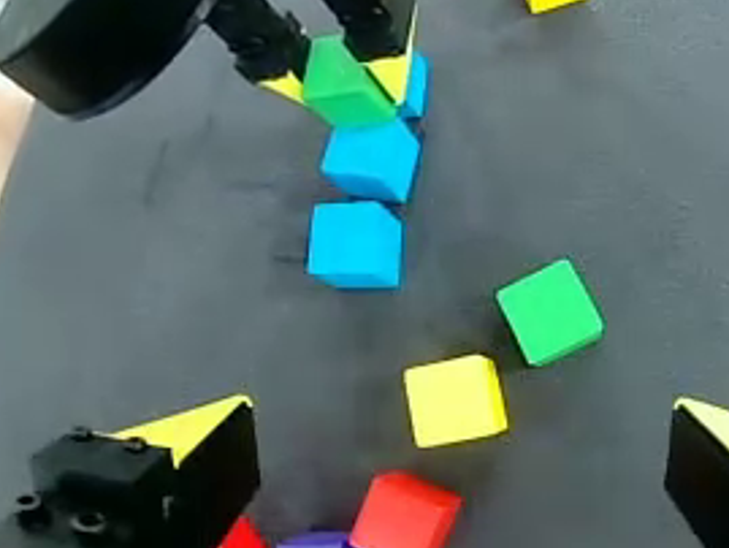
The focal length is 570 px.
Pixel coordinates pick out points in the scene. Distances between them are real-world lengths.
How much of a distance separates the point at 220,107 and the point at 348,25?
0.502ft

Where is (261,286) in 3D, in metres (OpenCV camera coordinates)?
(-0.051, 0.007, 0.279)

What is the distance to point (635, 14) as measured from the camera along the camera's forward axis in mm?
236

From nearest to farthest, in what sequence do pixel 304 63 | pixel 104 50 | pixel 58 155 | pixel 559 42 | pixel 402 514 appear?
pixel 104 50 < pixel 402 514 < pixel 304 63 < pixel 559 42 < pixel 58 155

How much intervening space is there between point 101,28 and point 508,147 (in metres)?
0.189

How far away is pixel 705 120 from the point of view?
0.213m

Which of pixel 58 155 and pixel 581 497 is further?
pixel 58 155

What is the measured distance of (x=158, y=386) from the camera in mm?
289

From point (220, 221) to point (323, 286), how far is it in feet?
0.241

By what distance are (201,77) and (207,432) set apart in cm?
28.7

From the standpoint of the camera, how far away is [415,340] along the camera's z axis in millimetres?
244

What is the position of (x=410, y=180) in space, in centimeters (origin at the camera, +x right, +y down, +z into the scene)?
(2.1, -4.2, 25.7)

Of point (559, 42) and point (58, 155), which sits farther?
point (58, 155)

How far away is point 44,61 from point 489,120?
0.199m

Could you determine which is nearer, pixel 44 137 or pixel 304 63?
pixel 304 63

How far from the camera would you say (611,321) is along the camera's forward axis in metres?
0.214

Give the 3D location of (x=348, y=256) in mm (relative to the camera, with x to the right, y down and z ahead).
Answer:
(-7, -7, 231)

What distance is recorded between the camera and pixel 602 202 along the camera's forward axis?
225 mm

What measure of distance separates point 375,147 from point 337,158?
1.8 centimetres

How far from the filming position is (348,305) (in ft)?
0.850

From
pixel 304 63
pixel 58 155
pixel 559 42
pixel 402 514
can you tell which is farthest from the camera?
pixel 58 155

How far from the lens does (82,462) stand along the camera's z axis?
2.91 inches

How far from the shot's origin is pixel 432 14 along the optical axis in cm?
27.9
